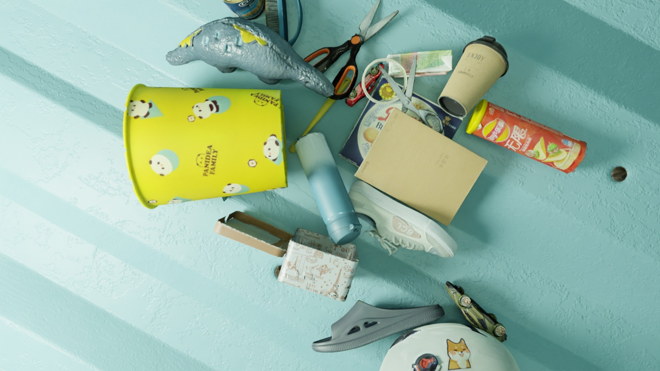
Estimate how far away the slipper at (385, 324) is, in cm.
93.9
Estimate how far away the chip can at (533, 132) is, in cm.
91.4
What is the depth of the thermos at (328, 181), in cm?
90.3
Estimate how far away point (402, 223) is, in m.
0.879
